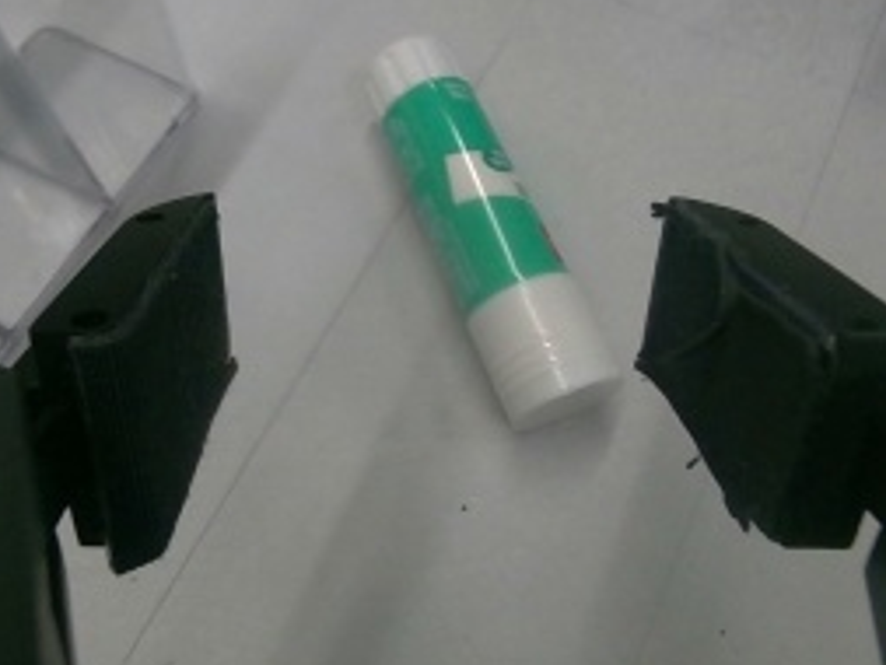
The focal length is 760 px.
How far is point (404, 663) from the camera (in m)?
0.154
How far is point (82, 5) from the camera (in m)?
0.157
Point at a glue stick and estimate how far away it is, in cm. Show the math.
Pixel: (530, 323)
Edge pixels: (440, 249), (531, 206)
Apparent size = √((531 - 440)² + (249 - 206)²) = 101 px
Real size ≈ 2.2 cm
Depth = focal length × real size / apparent size = 760 × 2.2 / 101 = 16.6 cm
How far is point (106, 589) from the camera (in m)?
0.161
